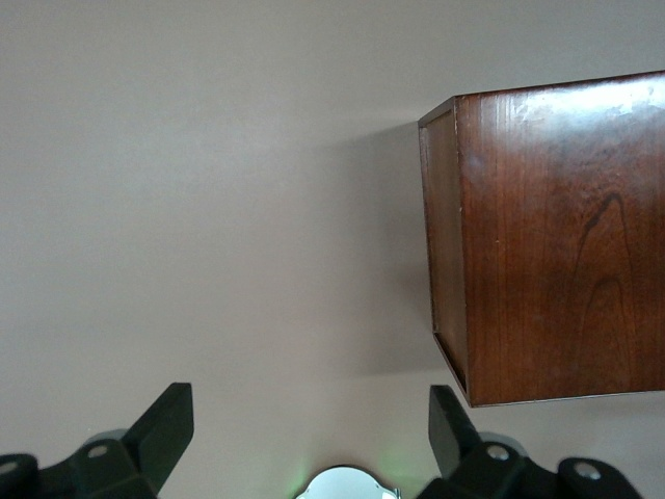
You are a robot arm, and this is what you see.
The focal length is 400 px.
Determine the additional camera distance of the spot at (x=282, y=42) over the box at (x=552, y=234). (in m) Roughly is fine. Number only.
0.17
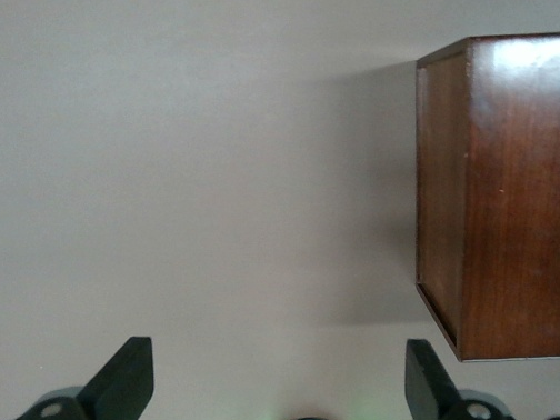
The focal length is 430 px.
Determine the additional camera distance of the spot at (x=247, y=372) over the spot at (x=197, y=1). (in m) Roughly is fine. Number only.
0.13
